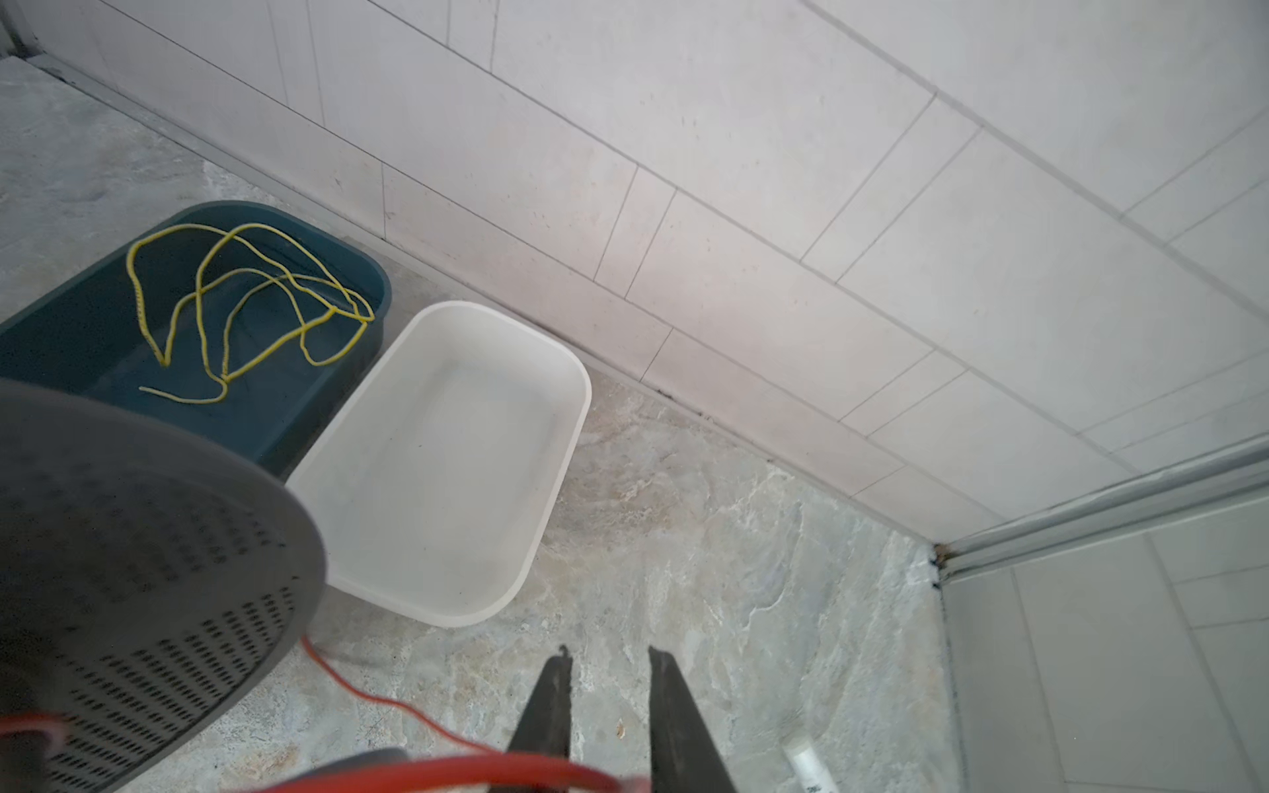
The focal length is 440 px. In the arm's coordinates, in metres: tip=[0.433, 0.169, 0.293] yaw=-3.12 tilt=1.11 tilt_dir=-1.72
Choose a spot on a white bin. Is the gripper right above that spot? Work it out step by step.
White bin: at (425, 483)
Going straight down, the gripper lands at: (476, 741)
Error right in the picture ≈ -0.070 m
Error up in the picture ≈ 0.170 m
Picture right, in the arm's axes = (cos(yaw), sin(yaw)) = (cos(-3.12), sin(-3.12)) = (-1.000, -0.022)
Picture up, in the arm's axes = (-sin(yaw), cos(yaw)) = (0.022, -1.000)
Move = error right · picture right + error up · picture up = -0.070 · (-1.000, -0.022) + 0.170 · (0.022, -1.000) = (0.074, -0.168) m
Goal = tip + move = (0.433, 0.169) + (0.074, -0.168) = (0.507, 0.001) m
Length of the move = √(0.074² + (-0.168)²) = 0.184 m
Lined up (within 0.02 m)? 0.184 ≥ 0.02, so no
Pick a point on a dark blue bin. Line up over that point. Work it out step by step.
Dark blue bin: at (81, 318)
Going straight down, the gripper lands at: (476, 741)
Error right in the picture ≈ -0.302 m
Error up in the picture ≈ 0.223 m
Picture right, in the arm's axes = (cos(yaw), sin(yaw)) = (cos(-3.12), sin(-3.12)) = (-1.000, -0.022)
Picture up, in the arm's axes = (-sin(yaw), cos(yaw)) = (0.022, -1.000)
Move = error right · picture right + error up · picture up = -0.302 · (-1.000, -0.022) + 0.223 · (0.022, -1.000) = (0.307, -0.216) m
Goal = tip + move = (0.433, 0.169) + (0.307, -0.216) = (0.740, -0.047) m
Length of the move = √(0.307² + (-0.216)²) = 0.375 m
Lined up to begin with (within 0.02 m)? 0.375 ≥ 0.02, so no
